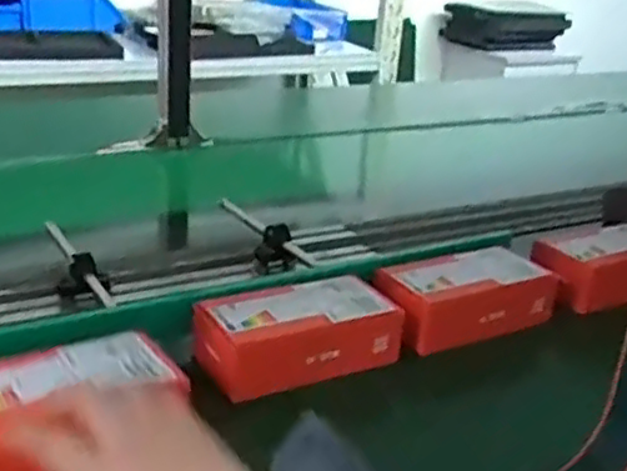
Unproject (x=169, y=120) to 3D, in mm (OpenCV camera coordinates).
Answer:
(-239, -190, 1325)

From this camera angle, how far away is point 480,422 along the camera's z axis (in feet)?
2.43

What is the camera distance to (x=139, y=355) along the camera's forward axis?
645mm

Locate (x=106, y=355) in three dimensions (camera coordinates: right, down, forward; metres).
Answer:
(-0.167, 0.097, 0.639)

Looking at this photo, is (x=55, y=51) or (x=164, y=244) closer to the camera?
(x=164, y=244)

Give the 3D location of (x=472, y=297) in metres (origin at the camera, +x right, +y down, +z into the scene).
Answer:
(0.159, 0.063, 0.807)

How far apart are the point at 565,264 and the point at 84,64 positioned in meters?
1.62

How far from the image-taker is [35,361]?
621 millimetres

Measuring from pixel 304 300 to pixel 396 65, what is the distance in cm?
203.1

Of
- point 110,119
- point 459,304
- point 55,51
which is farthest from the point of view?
point 55,51

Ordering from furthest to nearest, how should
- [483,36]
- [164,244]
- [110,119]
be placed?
[483,36], [110,119], [164,244]

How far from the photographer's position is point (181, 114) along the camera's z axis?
1317 mm

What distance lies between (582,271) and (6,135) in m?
1.20

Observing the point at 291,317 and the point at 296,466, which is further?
the point at 291,317

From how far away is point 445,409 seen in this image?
745mm

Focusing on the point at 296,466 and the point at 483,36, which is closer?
the point at 296,466

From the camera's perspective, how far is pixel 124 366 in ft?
2.06

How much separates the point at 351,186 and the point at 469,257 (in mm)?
2048

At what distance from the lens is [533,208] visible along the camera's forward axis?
110.9cm

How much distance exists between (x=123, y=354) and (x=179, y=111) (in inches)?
29.03

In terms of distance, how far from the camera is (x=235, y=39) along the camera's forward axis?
2.34 meters

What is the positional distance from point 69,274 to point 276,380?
0.901 ft

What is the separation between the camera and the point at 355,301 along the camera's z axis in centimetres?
76.3
